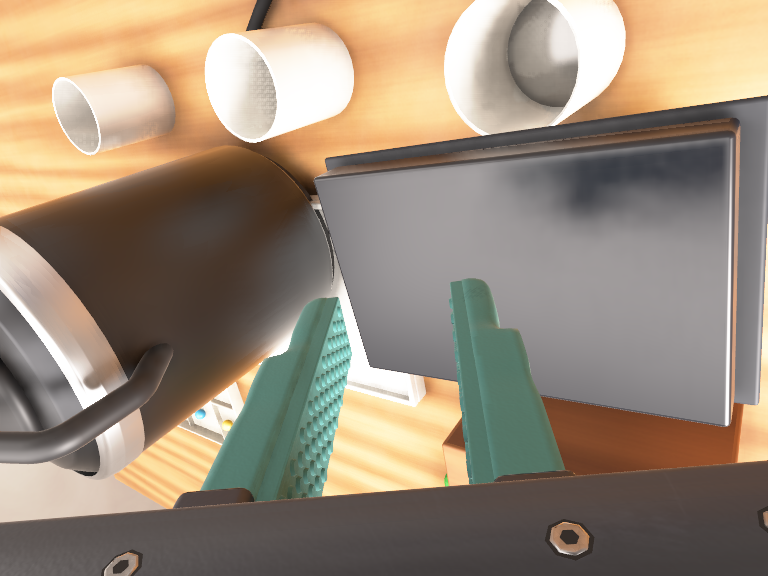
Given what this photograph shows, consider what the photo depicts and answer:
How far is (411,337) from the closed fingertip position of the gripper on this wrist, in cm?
8.2

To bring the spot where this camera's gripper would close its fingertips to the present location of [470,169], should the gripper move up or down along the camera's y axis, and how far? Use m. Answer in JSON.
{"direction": "up", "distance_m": 0.049}

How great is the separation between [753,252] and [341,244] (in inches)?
5.87

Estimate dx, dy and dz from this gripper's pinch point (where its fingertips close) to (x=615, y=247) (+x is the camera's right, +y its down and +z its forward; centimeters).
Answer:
(6.8, -2.2, 1.2)

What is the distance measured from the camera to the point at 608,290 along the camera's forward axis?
0.172 metres

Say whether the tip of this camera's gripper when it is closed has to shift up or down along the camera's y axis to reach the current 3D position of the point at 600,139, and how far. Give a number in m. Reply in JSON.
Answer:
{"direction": "up", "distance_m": 0.054}

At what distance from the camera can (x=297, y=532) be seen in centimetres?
6.1

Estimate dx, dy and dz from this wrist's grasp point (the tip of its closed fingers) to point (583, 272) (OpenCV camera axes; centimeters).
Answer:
(6.2, -1.4, 2.2)

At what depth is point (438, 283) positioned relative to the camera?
0.691 feet

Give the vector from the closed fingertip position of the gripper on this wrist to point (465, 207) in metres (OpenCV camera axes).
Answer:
(0.025, -0.038, 0.035)

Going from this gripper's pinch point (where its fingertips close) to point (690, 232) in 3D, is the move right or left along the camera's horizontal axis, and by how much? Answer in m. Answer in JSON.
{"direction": "right", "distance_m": 0.083}

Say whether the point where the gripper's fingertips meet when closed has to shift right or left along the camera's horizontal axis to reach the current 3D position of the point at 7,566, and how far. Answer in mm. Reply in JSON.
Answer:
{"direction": "left", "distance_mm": 50}

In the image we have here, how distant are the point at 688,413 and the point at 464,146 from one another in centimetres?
12.1

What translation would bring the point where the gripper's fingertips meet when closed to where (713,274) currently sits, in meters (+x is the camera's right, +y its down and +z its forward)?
(0.091, -0.013, 0.000)

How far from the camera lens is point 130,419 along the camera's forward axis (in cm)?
32.5

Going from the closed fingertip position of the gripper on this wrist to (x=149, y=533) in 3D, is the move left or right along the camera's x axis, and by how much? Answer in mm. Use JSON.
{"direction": "left", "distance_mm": 33}

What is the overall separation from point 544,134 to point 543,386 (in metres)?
0.095

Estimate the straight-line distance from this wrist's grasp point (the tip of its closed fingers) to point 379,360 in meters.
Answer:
0.104

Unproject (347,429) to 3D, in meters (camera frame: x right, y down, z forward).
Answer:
(-0.043, 0.166, 0.617)

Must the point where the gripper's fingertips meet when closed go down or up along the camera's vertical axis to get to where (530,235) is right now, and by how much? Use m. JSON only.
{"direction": "up", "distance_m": 0.027}
